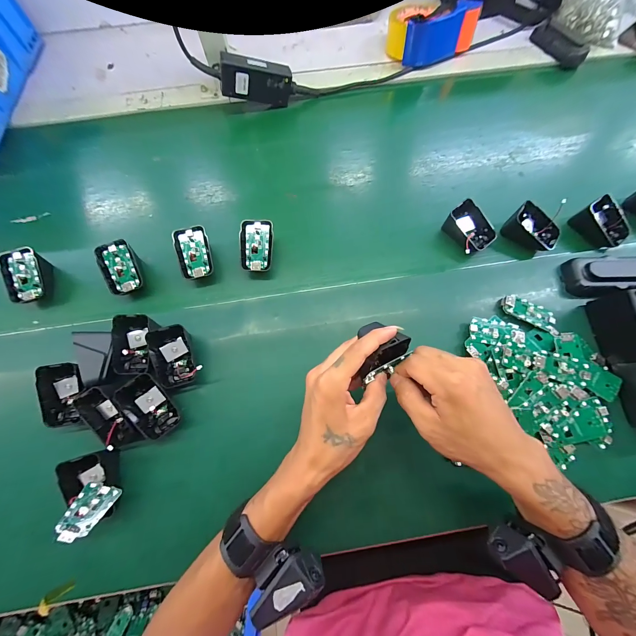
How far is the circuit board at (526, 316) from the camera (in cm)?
35.7
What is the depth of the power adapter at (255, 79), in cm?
46.8
